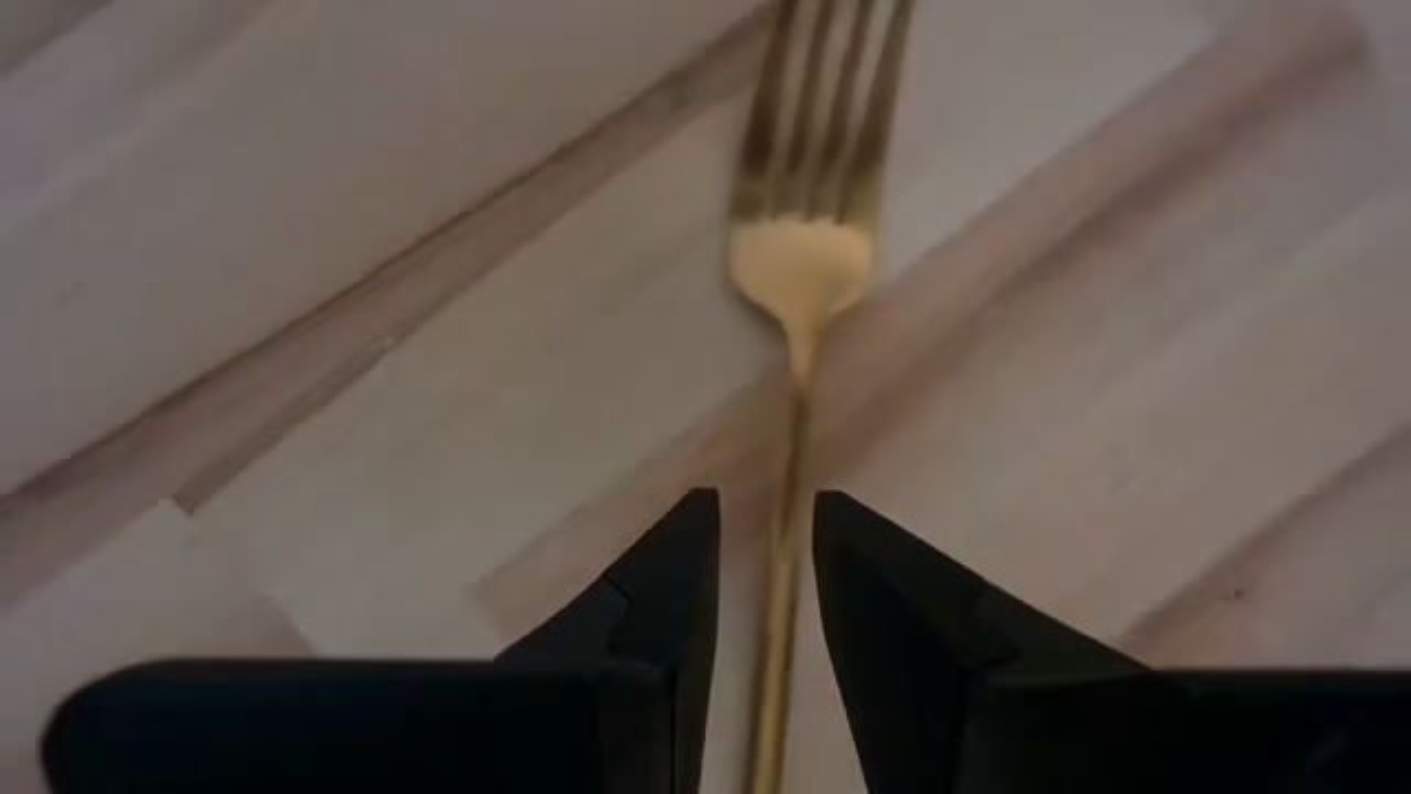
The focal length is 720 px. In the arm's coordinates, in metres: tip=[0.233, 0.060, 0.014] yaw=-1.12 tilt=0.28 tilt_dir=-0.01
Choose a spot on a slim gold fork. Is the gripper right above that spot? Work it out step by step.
Slim gold fork: pixel (801, 263)
Spot straight below the gripper: (745, 489)
Error right in the picture ≈ 0.009 m
Error up in the picture ≈ 0.042 m
Picture right, in the arm's axes = (cos(yaw), sin(yaw)) = (cos(-1.12), sin(-1.12)) = (0.436, -0.900)
Picture up, in the arm's axes = (-sin(yaw), cos(yaw)) = (0.900, 0.436)
Move = error right · picture right + error up · picture up = 0.009 · (0.436, -0.900) + 0.042 · (0.900, 0.436) = (0.042, 0.010) m
Target = tip + move = (0.233, 0.060) + (0.042, 0.010) = (0.275, 0.070) m
Length of the move = √(0.042² + 0.010²) = 0.043 m
Lined up (within 0.02 m)? 0.043 ≥ 0.02, so no
